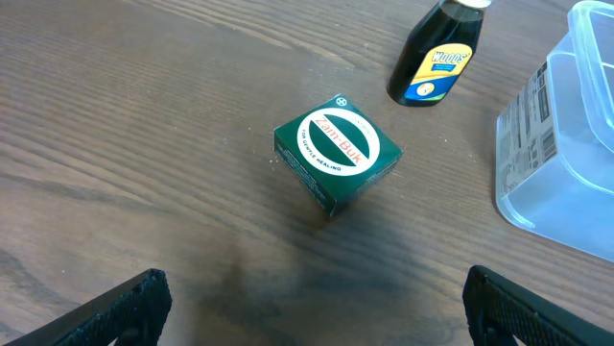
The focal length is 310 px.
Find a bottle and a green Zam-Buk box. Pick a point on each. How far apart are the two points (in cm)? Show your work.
Bottle: at (439, 47), depth ≈ 22.1 cm
Green Zam-Buk box: at (333, 147), depth ≈ 20.6 cm
Gap in the image plane ≈ 10.6 cm
Depth gap = 22.1 - 20.6 = 1.5 cm
Straight-line distance = √(gap in the image plane² + depth gap²) = √(10.6² + 1.5²) = 10.7 cm
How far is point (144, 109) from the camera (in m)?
0.236
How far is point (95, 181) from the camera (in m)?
0.202
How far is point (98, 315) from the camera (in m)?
0.067
